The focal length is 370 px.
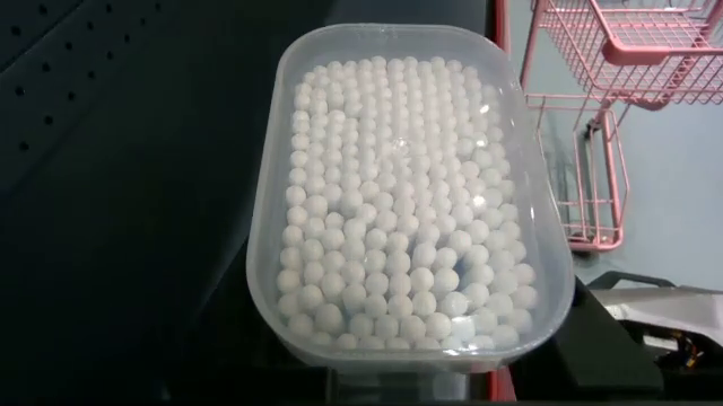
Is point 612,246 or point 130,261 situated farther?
point 612,246

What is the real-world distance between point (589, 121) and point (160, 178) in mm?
1610

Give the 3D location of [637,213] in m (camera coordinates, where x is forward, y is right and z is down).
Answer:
(1.218, 0.916, 0.010)

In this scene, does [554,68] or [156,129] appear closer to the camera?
[156,129]

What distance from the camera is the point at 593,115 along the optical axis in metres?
1.450

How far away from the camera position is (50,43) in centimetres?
24.2

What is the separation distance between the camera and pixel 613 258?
114.2cm

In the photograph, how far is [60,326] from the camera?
19.1cm

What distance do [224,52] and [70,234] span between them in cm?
17.6

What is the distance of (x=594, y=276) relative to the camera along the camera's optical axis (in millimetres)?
1113

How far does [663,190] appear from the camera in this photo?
4.137ft

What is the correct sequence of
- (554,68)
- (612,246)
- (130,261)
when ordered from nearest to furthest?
(130,261)
(612,246)
(554,68)

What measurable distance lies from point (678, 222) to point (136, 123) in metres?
1.516

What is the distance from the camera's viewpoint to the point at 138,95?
0.907 feet

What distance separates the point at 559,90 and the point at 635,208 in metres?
0.602

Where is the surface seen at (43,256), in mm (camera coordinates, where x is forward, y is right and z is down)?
(211, -183, 26)

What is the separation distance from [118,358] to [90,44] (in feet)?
0.740

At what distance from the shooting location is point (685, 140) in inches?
53.69

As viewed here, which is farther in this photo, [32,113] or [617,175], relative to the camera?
[617,175]

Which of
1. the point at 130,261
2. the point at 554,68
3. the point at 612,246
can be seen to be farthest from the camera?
the point at 554,68

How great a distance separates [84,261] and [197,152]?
0.092 metres

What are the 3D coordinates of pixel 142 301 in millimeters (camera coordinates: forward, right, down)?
(199, -118, 49)

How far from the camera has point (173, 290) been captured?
20.4 centimetres
